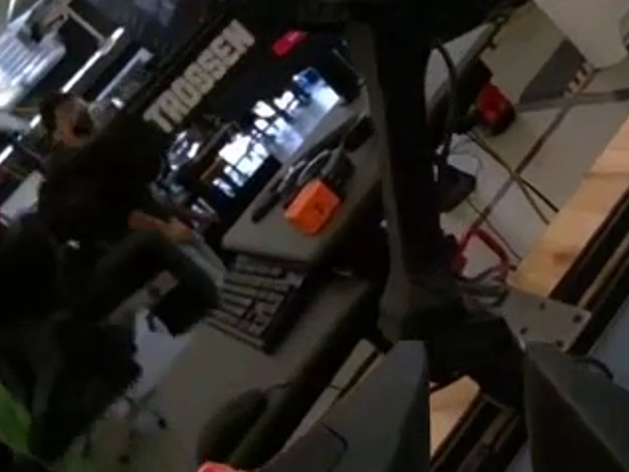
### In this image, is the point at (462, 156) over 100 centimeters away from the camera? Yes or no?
yes

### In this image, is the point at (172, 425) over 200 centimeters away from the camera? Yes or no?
no

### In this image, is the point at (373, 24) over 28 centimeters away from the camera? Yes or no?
yes

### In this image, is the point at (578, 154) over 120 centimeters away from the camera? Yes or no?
yes

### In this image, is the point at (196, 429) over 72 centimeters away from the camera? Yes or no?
yes

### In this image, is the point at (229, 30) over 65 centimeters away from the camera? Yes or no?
no

